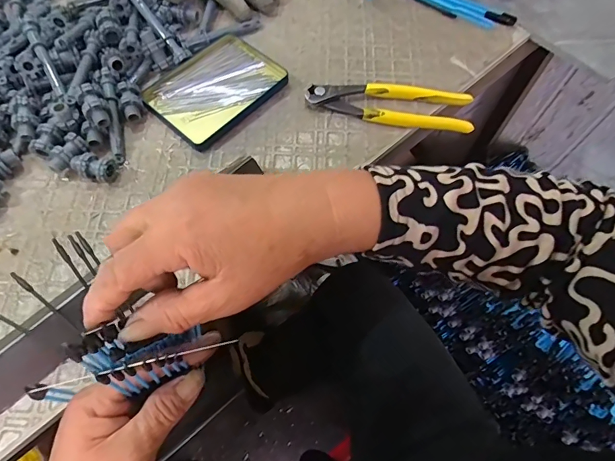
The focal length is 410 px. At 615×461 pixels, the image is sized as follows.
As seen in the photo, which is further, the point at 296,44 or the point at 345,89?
the point at 296,44

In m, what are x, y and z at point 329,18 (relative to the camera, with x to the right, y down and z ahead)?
(0.025, -0.247, 0.491)

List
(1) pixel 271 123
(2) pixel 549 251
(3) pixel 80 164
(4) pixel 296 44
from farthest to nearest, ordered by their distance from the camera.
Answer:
(4) pixel 296 44 → (1) pixel 271 123 → (3) pixel 80 164 → (2) pixel 549 251

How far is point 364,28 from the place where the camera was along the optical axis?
482 mm

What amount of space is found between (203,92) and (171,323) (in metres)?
0.304

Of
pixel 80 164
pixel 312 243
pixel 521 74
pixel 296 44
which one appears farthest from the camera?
pixel 521 74

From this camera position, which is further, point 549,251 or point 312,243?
point 549,251

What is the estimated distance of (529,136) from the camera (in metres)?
0.798

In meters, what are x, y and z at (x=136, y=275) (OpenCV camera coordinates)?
(-0.080, 0.021, 0.191)

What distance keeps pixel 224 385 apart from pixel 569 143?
0.899 m

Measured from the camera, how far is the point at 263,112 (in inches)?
16.86

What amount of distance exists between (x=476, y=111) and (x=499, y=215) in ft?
2.060

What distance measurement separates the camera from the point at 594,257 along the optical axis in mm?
241

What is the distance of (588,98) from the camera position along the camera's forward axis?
67.4 cm

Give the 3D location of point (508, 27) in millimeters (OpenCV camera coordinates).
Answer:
(230, -232, 486)

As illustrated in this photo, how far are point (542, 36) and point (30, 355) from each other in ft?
1.954

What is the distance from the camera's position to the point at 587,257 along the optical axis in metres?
0.245

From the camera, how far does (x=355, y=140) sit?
1.356 ft

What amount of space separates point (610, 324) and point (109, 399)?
0.918 ft

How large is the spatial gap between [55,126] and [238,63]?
19.4 centimetres

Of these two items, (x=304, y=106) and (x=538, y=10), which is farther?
(x=538, y=10)

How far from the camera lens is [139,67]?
0.436 m

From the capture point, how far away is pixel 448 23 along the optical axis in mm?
486
